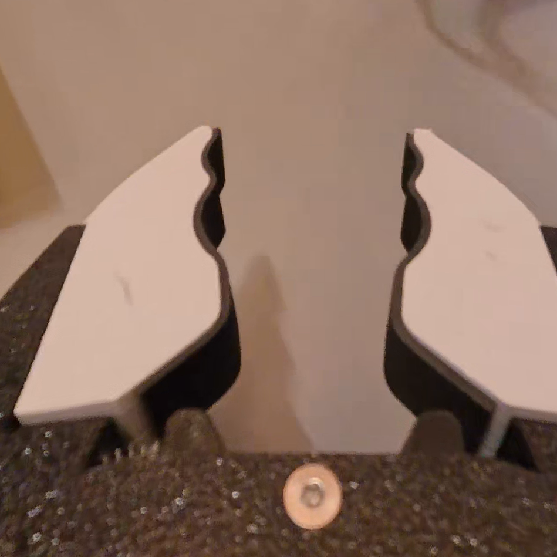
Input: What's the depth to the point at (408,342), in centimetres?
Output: It's roughly 7.3 cm from the lens.
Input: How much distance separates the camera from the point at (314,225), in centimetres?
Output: Roughly 19.5 cm from the viewpoint.
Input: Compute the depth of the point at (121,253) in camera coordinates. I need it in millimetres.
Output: It's 88 mm away.
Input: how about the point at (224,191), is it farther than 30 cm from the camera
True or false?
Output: false
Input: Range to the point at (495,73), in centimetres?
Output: I'd say 23.5 cm.
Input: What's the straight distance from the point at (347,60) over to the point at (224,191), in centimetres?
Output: Best guess: 10.6 cm.
